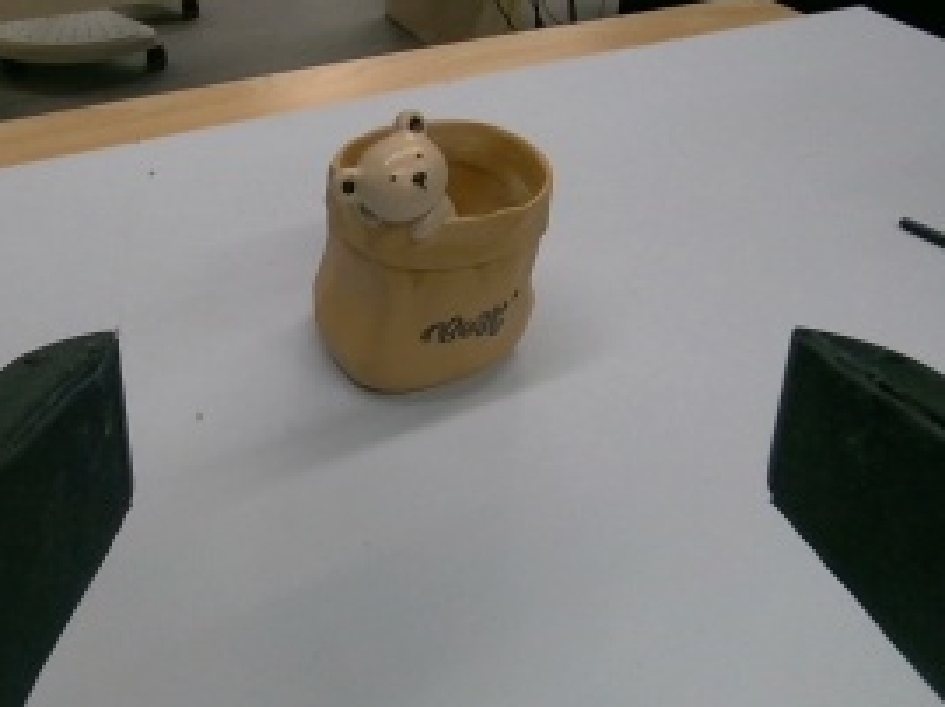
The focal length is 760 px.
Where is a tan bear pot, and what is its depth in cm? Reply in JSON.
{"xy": [432, 260], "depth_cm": 24.6}
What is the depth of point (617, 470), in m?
0.263
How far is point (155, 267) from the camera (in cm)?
34.1
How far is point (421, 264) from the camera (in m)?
0.246
